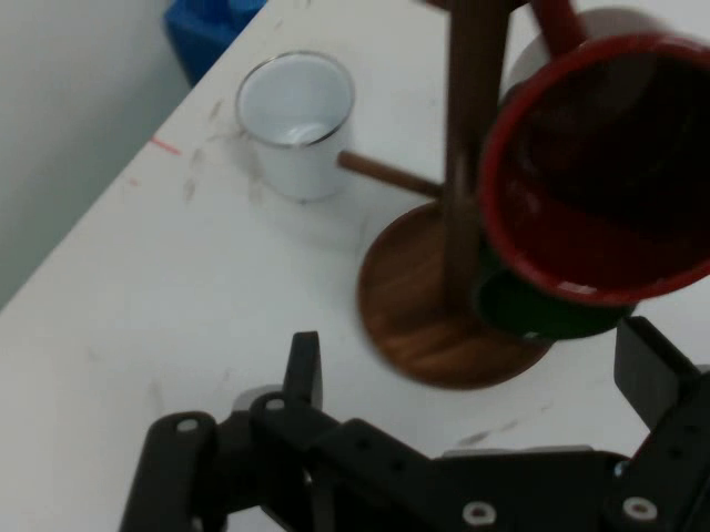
the white cup width, estimated (mm):
77
the white cup depth estimate (mm):
523
